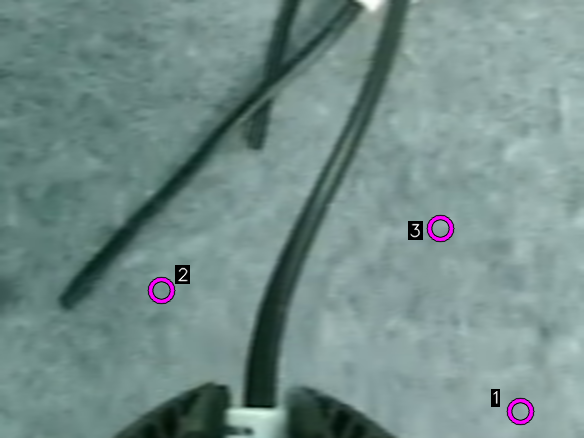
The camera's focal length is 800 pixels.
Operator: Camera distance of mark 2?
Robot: 25.6 centimetres
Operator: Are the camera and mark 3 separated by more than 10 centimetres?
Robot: Yep
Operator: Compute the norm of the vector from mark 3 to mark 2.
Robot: 9.0 centimetres
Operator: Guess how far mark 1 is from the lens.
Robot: 23.6 centimetres
